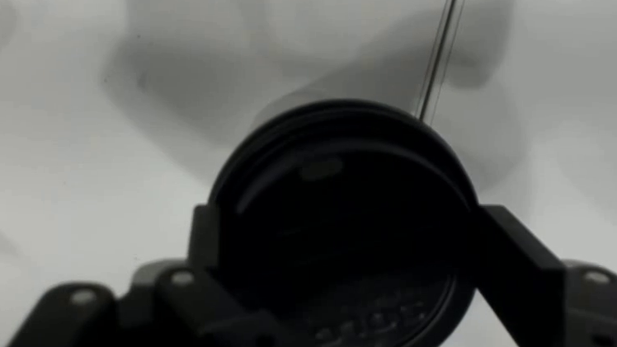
The camera's distance to pixel [188, 198] is greater than its distance to the round black lid at [353, 227] by 9 centimeters.
The camera's distance to pixel [276, 70] is greater than its distance to pixel [206, 227] by 10 centimeters.
The camera's distance to pixel [99, 170] is greater than its distance to pixel [209, 264] by 12 centimeters.
